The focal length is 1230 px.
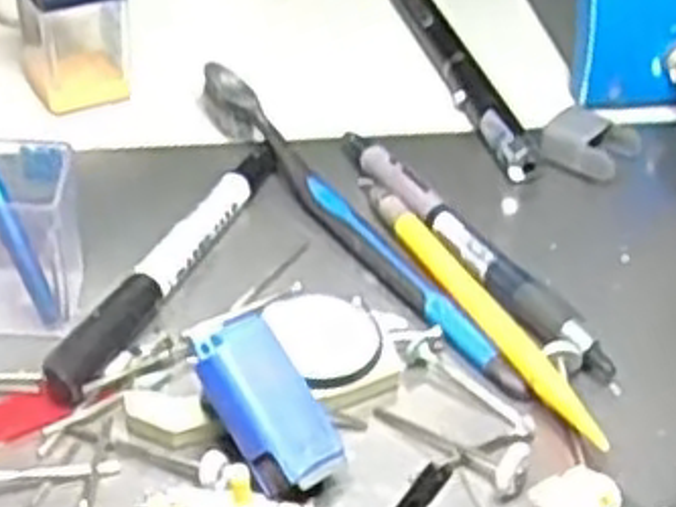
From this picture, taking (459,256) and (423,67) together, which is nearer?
(459,256)

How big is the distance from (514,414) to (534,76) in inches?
7.59

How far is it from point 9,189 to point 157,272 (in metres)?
0.050

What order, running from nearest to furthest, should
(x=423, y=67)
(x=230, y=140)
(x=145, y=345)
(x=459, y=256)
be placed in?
(x=145, y=345) < (x=459, y=256) < (x=230, y=140) < (x=423, y=67)

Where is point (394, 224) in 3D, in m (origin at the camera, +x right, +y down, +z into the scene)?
(0.019, -0.010, 0.412)

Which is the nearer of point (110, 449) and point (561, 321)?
point (110, 449)

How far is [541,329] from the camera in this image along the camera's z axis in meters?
0.373

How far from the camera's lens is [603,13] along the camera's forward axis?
472mm

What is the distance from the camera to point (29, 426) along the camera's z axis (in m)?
0.337

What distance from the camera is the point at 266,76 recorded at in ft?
1.681

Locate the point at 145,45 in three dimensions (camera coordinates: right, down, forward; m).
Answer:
(-0.080, -0.086, 0.518)

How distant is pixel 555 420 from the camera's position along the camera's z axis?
34.3 cm

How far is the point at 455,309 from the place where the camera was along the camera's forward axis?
1.231ft

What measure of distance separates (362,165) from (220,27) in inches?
5.22

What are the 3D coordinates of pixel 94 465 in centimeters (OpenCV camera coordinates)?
(-6.5, 5.6, 32.2)

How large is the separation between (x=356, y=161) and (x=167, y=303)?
0.101m

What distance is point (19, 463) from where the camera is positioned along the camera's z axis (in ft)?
1.072

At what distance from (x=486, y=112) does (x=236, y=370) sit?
189 mm

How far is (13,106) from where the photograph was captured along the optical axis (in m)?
0.468

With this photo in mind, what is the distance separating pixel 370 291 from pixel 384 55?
0.158 metres

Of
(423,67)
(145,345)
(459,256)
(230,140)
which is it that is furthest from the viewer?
(423,67)

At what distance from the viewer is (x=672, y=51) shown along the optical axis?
47.9 centimetres

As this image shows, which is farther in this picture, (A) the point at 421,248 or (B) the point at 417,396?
(A) the point at 421,248
